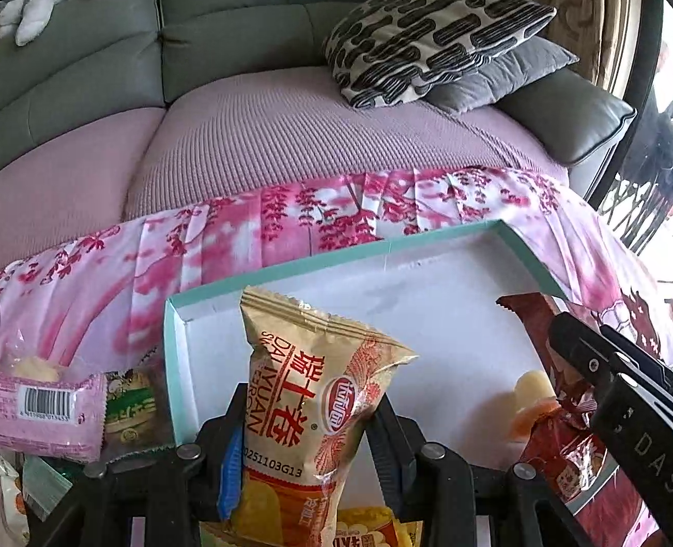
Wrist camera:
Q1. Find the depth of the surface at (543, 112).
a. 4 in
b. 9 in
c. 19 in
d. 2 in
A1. c.

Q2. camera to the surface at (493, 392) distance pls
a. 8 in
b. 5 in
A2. a.

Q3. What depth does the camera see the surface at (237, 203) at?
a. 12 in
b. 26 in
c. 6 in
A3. a.

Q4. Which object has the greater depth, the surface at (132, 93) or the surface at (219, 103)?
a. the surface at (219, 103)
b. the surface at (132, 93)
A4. b.

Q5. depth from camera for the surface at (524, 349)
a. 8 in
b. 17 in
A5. a.

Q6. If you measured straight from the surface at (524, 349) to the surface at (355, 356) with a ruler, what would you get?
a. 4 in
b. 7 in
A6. b.

